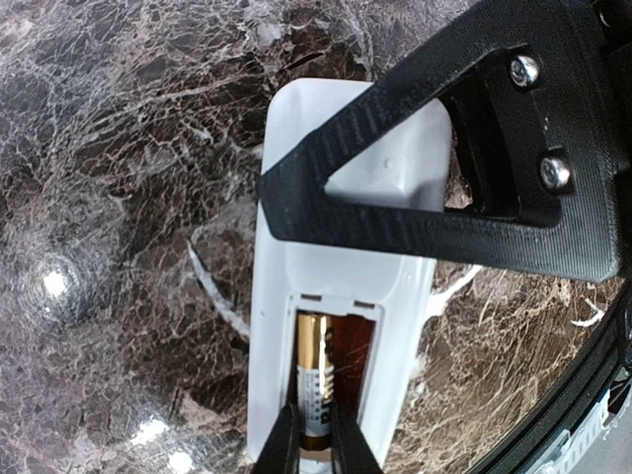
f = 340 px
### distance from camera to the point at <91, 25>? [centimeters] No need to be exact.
10 cm

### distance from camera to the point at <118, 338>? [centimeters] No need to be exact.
10 cm

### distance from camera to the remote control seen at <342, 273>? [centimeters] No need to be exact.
8 cm

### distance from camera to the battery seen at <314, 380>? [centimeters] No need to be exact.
8 cm

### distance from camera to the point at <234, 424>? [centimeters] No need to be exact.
11 cm

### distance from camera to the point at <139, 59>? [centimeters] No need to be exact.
11 cm

